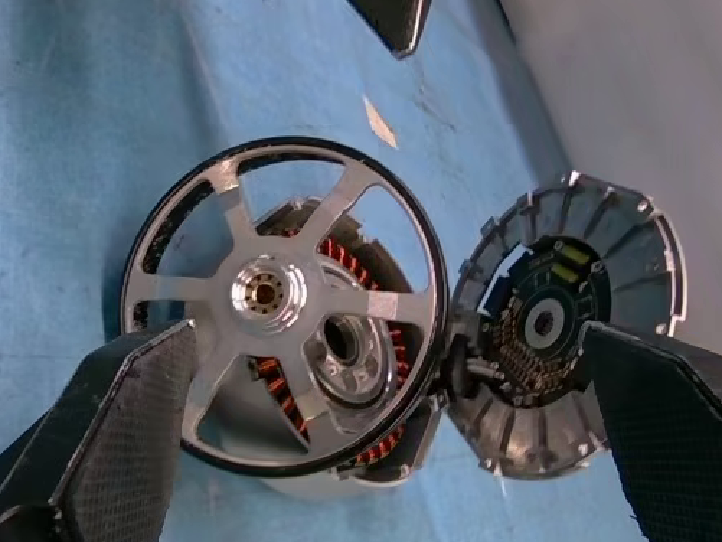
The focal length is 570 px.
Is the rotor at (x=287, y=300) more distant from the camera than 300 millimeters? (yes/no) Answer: no
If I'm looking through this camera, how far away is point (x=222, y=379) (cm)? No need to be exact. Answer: It's about 14 centimeters away.
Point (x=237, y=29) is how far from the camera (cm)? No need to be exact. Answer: Its depth is about 27 centimeters.
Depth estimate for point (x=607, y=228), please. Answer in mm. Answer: I'd estimate 151 millimeters.
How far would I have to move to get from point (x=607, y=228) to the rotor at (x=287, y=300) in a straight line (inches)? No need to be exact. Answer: About 3 inches apart.
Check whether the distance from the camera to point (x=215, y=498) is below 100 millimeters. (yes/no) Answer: no
